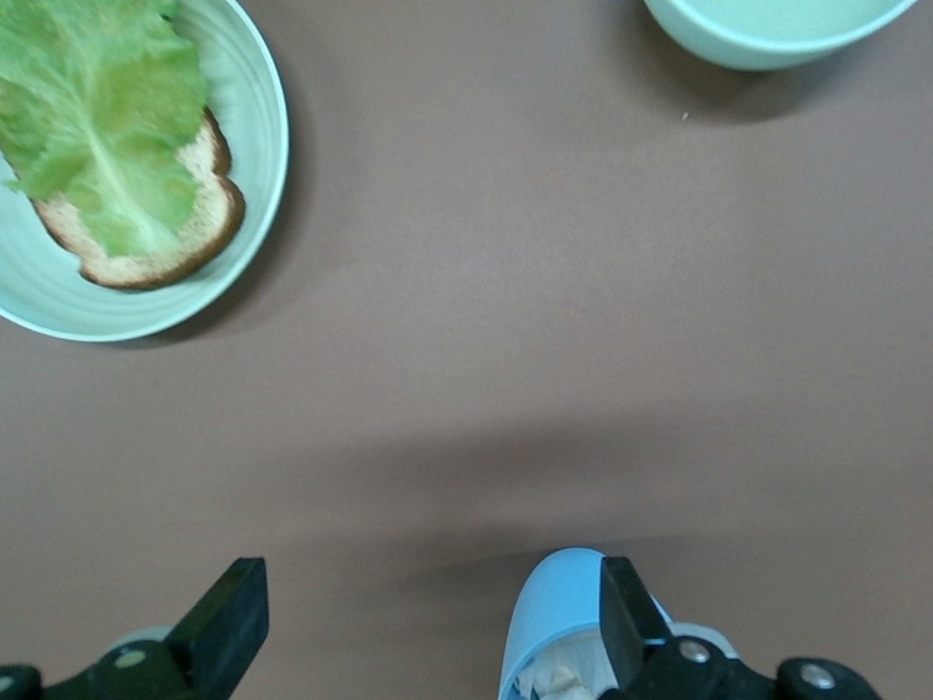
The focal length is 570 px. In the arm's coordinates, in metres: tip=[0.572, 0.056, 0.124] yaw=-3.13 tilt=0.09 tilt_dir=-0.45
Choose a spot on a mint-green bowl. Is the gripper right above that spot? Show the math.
Mint-green bowl: pixel (773, 29)
Going straight down, the gripper lands at: (472, 463)
Error right in the picture ≈ 0.146 m
Error up in the picture ≈ 0.209 m
Picture right, in the arm's axes = (cos(yaw), sin(yaw)) = (cos(-3.13), sin(-3.13)) = (-1.000, -0.012)
Picture up, in the arm's axes = (-sin(yaw), cos(yaw)) = (0.012, -1.000)
Move = error right · picture right + error up · picture up = 0.146 · (-1.000, -0.012) + 0.209 · (0.012, -1.000) = (-0.143, -0.211) m
New position = tip + move = (0.572, 0.056) + (-0.143, -0.211) = (0.429, -0.155) m
Distance to move = √((-0.143)² + (-0.211)²) = 0.255 m
Lined up (within 0.02 m)? 0.255 ≥ 0.02, so no
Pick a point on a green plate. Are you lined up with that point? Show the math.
Green plate: pixel (264, 131)
Going straight down, the gripper lands at: (472, 463)
Error right in the picture ≈ -0.105 m
Error up in the picture ≈ 0.174 m
Picture right, in the arm's axes = (cos(yaw), sin(yaw)) = (cos(-3.13), sin(-3.13)) = (-1.000, -0.012)
Picture up, in the arm's axes = (-sin(yaw), cos(yaw)) = (0.012, -1.000)
Move = error right · picture right + error up · picture up = -0.105 · (-1.000, -0.012) + 0.174 · (0.012, -1.000) = (0.107, -0.173) m
New position = tip + move = (0.572, 0.056) + (0.107, -0.173) = (0.679, -0.117) m
Distance to move = √(0.107² + (-0.173)²) = 0.203 m
Lined up (within 0.02 m)? 0.203 ≥ 0.02, so no
